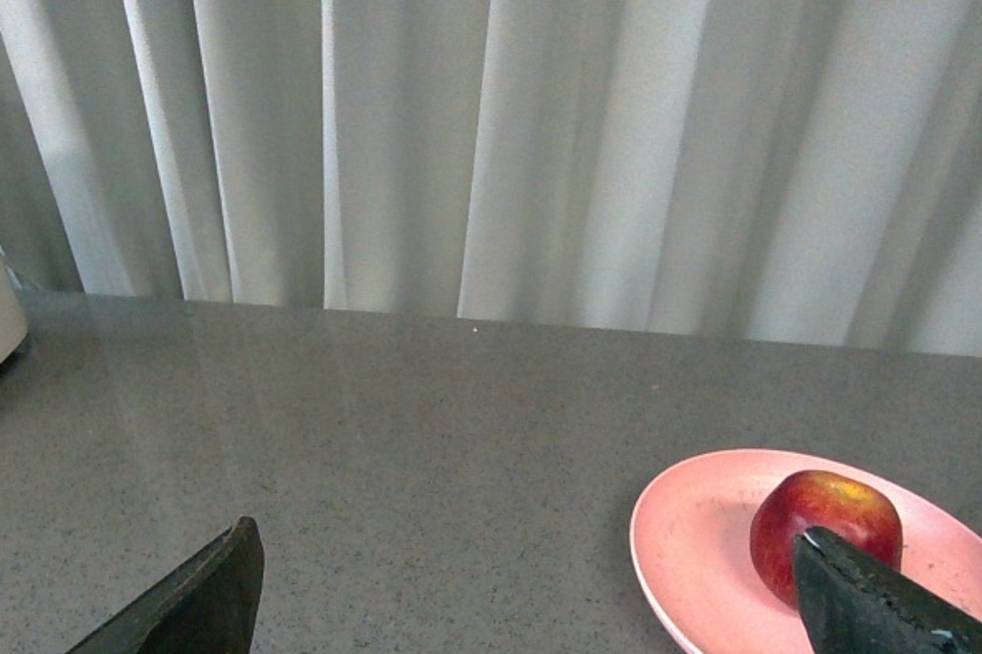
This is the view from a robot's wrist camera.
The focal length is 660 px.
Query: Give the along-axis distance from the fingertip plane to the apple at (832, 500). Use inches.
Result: 8.5 inches
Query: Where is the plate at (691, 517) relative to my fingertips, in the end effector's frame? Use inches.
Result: Right 5.9 inches; down 8.8 inches; forward 10.9 inches
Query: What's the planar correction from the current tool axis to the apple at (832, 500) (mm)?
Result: Right 200 millimeters; down 160 millimeters
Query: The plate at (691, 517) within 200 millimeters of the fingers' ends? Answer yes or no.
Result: No
